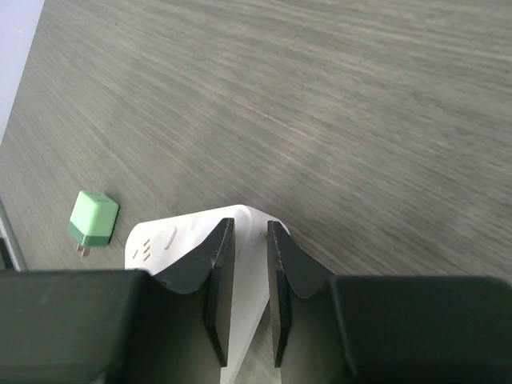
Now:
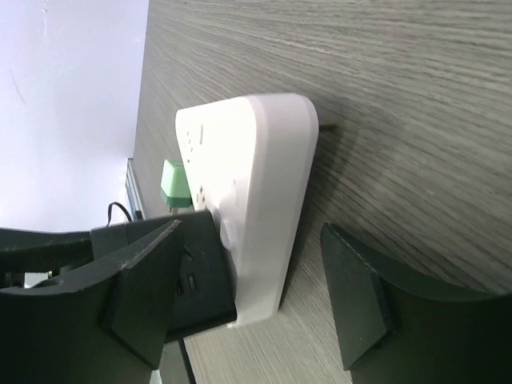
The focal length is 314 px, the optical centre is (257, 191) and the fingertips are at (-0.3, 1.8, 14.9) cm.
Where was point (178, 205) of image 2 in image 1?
[94, 244]
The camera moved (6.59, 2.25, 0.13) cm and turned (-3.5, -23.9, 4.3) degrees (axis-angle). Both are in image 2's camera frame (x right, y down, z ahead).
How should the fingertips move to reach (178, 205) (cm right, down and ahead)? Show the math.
Same point in image 1: (94, 244)
Lens distortion: small
With the camera's turn undone = (94, 244) rotated by (3.5, 23.9, -4.3) degrees = (241, 226)
Shift in x = 241 − 178 = 63 px
Pixels from centre = 241 − 257 = -16 px
Depth = (focal length × move right − pixels from centre × move ahead) / shift = (314 × 6.59 − (-16) × 0.13) / 63 = (2069.26 − (-2.08)) / 63 = 2071.34 / 63 = 32.9 cm
Right of the camera = (x − centre x) × depth / focal length = (178 − 257) × 32.9 / 314 = -8.3 cm
Down from the camera = (y − centre y) × depth / focal length = (205 − 191) × 32.9 / 314 = 1.5 cm
Offset = (right, down, depth) − fingertips = (-8.3, 1.5, 32.9) − (-0.3, 1.8, 14.9) = (-8.0, -0.3, 18.0) cm
Would closing now pinch that exact spot? no
